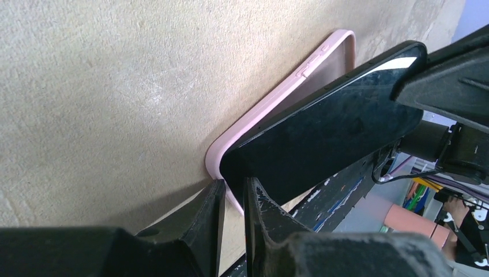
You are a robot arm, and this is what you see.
Q: How big is the sideways gap from the hand to the pink case at <330, 62>, and which way in mm?
A: 73 mm to the right
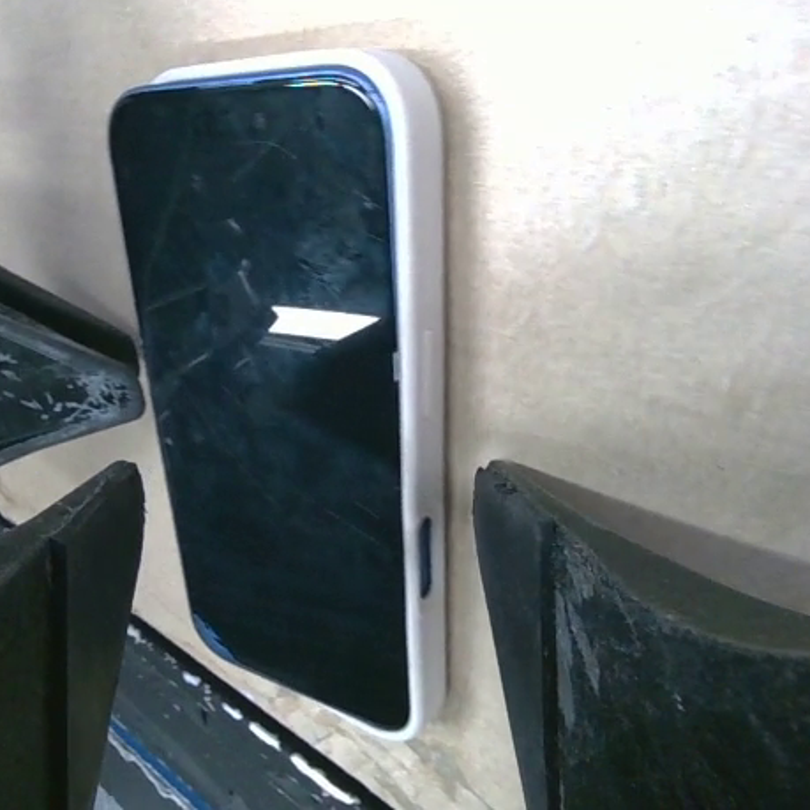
Q: How big is the sideways gap from the hand to the phone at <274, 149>, and which way in mm?
A: 6 mm to the left
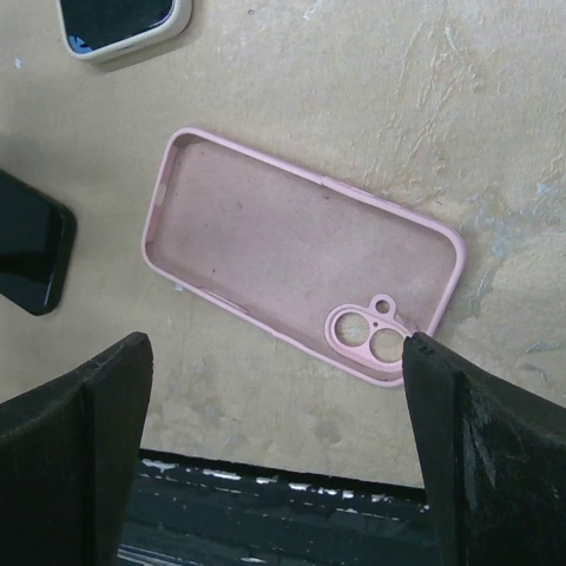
Q: How big is the sideways gap from the hand to the pink case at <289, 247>, and which way in mm?
A: 5 mm to the right
